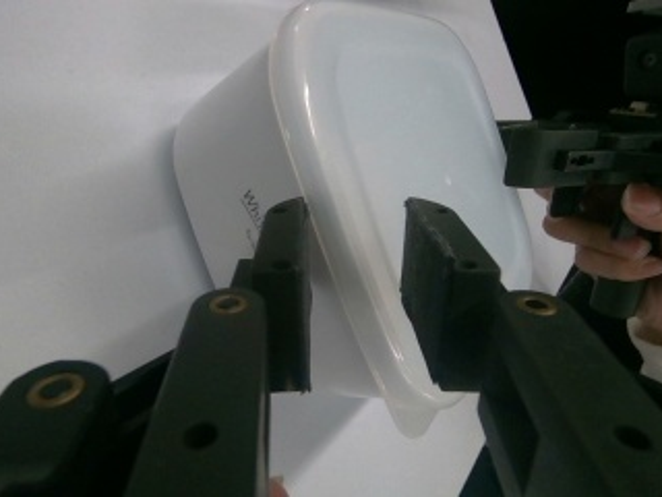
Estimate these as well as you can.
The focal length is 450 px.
[request] I want to know how far the spot at pixel <288, 46> is from the camera. A rough figure will do.
[reply] 0.10 m, roughly.
[request] Find the depth of the spot at pixel <61, 106>. A rough figure will do.
[reply] Roughly 0.12 m.
[request] Any idea how far the spot at pixel <34, 261> is from the spot at pixel <61, 106>? A rough figure will do.
[reply] Around 0.04 m, point to point.
[request] Range to the spot at pixel <94, 112>? A rough figure will do.
[reply] 0.13 m or so.
[request] What depth does the camera see the spot at pixel <464, 114> at? A rough figure will do.
[reply] 0.17 m or so.
[request] Estimate depth: the spot at pixel <493, 411>. A rough figure will do.
[reply] Somewhere near 0.07 m.
[request] how far between the spot at pixel <538, 185> and the spot at pixel <94, 112>
A rough figure will do.
[reply] Just about 0.16 m.
